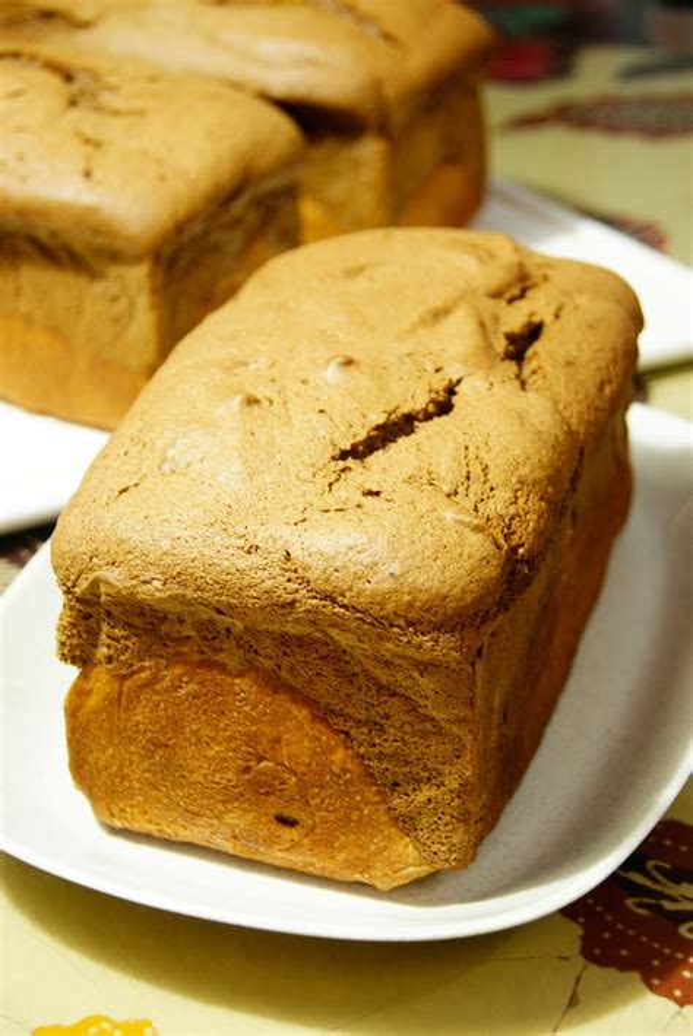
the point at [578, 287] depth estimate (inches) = 23.1
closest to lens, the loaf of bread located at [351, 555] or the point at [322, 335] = loaf of bread located at [351, 555]
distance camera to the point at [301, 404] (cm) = 51.1
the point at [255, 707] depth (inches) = 19.3
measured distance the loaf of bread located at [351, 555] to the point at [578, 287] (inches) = 6.1
